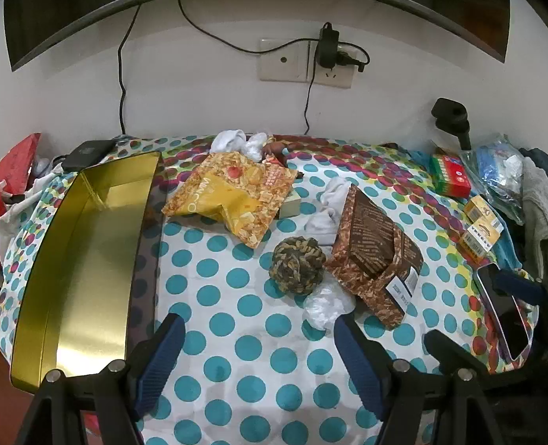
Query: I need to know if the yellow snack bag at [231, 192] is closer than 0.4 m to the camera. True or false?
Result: true
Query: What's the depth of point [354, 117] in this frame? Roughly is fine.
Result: 0.45 m
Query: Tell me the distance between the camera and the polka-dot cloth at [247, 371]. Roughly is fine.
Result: 0.18 m
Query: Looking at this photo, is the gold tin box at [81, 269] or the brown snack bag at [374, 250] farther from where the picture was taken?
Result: the gold tin box
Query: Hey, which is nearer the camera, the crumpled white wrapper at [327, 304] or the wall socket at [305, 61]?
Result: the crumpled white wrapper
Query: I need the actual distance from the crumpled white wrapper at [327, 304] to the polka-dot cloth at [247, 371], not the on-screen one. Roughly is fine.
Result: 0.09 m
